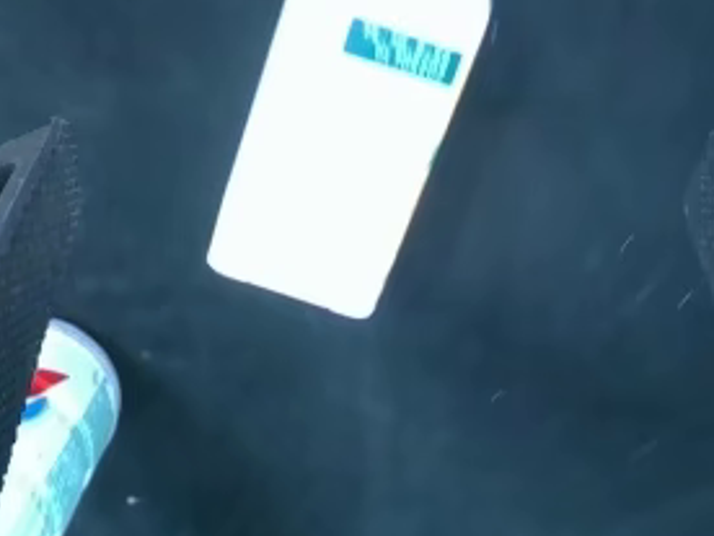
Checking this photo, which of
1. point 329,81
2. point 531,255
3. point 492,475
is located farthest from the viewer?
point 492,475

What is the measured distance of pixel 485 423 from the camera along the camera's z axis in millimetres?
256

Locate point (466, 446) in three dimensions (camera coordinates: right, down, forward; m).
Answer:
(0.033, 0.053, 0.259)

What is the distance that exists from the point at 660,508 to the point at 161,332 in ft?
0.526

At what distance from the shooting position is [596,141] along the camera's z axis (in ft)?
0.718

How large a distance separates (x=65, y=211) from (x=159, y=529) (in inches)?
7.25

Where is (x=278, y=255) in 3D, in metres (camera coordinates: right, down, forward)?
(-0.018, -0.003, 0.190)

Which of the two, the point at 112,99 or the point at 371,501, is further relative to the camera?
the point at 371,501

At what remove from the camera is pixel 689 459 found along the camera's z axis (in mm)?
258

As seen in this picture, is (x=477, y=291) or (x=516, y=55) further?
(x=477, y=291)

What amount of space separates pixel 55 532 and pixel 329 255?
9.4 centimetres

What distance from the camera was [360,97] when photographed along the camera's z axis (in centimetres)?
17.5

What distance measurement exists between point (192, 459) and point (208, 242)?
7.4cm

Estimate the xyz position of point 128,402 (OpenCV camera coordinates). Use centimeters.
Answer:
(-7.0, 4.1, 25.8)

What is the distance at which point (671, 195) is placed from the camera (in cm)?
22.4

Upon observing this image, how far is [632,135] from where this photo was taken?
0.218 metres

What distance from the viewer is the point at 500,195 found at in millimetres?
226

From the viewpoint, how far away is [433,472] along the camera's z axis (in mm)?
263

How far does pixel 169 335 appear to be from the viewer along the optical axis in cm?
24.8

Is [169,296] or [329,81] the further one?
[169,296]

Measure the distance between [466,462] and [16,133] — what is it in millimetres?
162

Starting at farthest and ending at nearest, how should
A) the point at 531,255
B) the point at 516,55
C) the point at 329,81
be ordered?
the point at 531,255
the point at 516,55
the point at 329,81

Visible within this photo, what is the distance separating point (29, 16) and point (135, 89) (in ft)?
0.108
